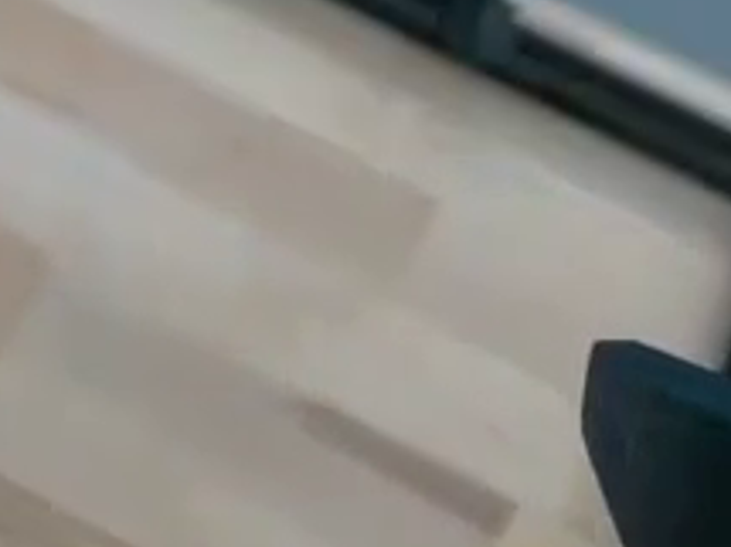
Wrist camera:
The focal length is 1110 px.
Query: Camera distance of pixel column 334, row 56? A rough figure will do. Use a full sentence.
Result: Along the camera's viewing axis, pixel column 334, row 56 is 0.42 m out.
Query: Compute the depth of pixel column 164, row 28 in camera coordinates. A rough figure will do. Use a full sentence.
Result: From the lens, pixel column 164, row 28 is about 0.41 m away.
Query: Report the depth value at pixel column 341, row 185. A rough figure will do. Use a full sentence.
Result: From the lens, pixel column 341, row 185 is about 0.41 m away.
Query: How far back from the lens is pixel column 712, row 161? A rough figure will do. Use a full sentence.
Result: The camera is separated from pixel column 712, row 161 by 0.43 m.
Query: Depth of pixel column 433, row 25 from the viewer? A rough figure will do. Use a full sentence.
Result: The distance between the lens and pixel column 433, row 25 is 0.42 m.
